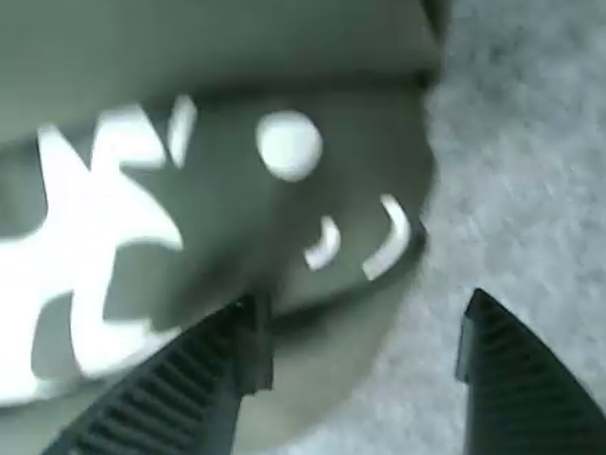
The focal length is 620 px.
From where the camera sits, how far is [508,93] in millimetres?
146

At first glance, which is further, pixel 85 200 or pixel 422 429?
pixel 422 429

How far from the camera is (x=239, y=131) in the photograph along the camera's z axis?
0.099 metres

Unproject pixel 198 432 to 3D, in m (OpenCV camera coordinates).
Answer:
(-0.015, 0.030, 0.093)

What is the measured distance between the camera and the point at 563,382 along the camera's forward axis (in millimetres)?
100

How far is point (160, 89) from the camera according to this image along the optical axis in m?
0.095

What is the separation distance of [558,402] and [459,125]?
0.074 metres

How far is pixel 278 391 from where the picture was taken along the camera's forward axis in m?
0.140

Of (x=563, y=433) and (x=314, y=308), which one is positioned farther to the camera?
(x=314, y=308)

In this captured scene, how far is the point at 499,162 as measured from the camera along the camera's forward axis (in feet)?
0.507

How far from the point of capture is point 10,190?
110 mm

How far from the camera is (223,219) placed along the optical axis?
0.105 meters

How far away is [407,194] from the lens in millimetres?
116

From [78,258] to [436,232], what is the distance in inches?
3.59

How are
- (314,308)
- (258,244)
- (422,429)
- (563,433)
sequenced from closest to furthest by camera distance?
1. (563,433)
2. (258,244)
3. (314,308)
4. (422,429)

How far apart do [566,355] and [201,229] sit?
0.129 meters

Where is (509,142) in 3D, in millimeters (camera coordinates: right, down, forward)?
(51, -21, 152)

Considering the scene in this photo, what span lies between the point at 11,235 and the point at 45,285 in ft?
0.035

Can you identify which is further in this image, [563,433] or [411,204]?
[411,204]

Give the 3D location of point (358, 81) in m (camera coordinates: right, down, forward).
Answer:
(0.009, -0.023, 0.098)

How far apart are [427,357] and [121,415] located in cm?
10.7

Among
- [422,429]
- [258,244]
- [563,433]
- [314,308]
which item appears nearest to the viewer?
[563,433]

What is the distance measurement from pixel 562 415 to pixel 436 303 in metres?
0.080
